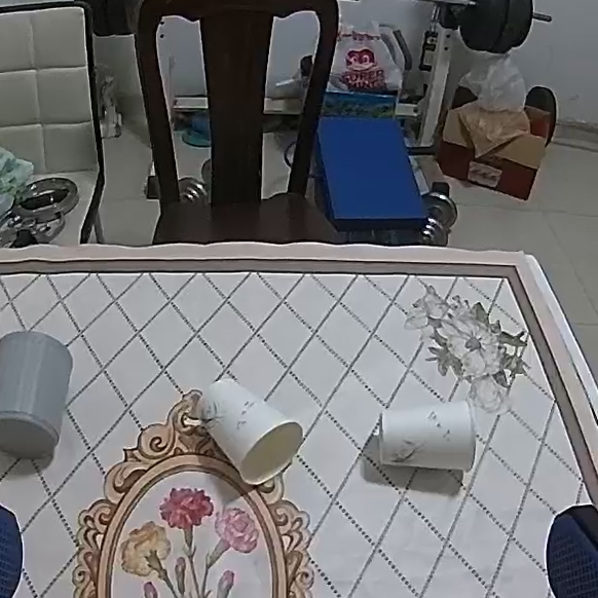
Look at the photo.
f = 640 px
### Which way, left or right in the image, would the grey cup seen at column 22, row 411 be shoved if the white paper cup seen at column 250, row 430 were pushed straight into it? Answer in JSON.
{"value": "left"}

### If the column index for the white paper cup seen at column 250, row 430 were accidentally copied from the grey cup seen at column 22, row 411, would it be too small or too large, with columns numbered left to right? Answer in JSON.
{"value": "too small"}

